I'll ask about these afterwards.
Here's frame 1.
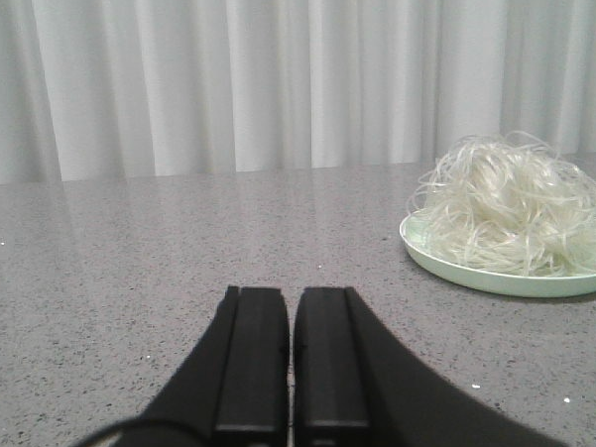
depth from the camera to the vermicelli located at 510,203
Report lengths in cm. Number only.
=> 37.3
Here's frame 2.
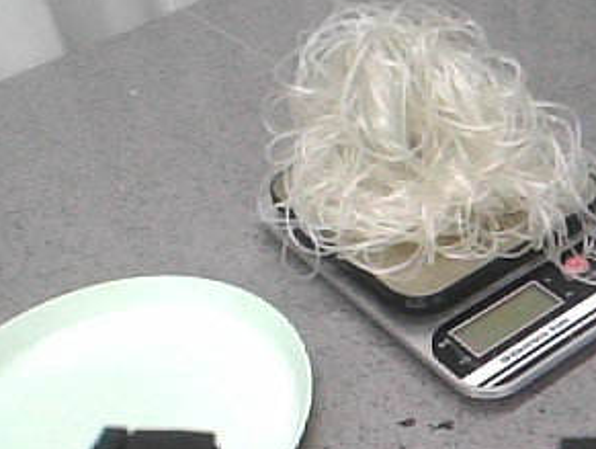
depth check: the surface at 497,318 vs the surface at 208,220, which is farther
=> surface at 208,220
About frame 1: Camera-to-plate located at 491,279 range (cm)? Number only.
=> 35.1
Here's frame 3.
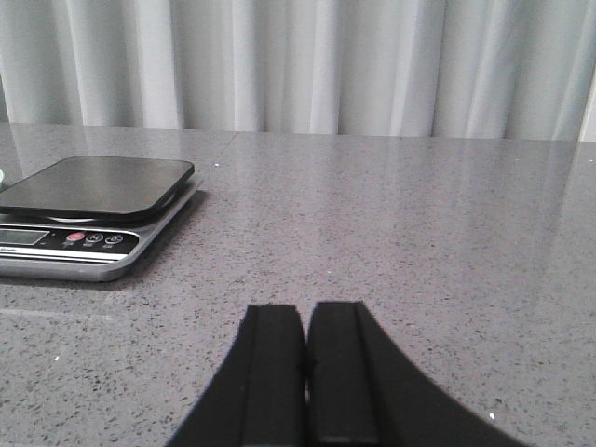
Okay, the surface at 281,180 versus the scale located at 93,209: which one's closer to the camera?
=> scale located at 93,209
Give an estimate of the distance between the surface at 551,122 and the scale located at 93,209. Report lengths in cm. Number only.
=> 72.4
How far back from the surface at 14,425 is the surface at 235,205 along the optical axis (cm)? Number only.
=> 25.4
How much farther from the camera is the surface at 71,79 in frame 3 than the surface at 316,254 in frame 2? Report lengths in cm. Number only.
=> 26.9
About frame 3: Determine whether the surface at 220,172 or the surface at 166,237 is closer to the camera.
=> surface at 166,237
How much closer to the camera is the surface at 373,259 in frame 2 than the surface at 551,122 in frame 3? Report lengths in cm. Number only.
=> 27.5
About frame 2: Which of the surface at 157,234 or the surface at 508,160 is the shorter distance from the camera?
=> surface at 508,160
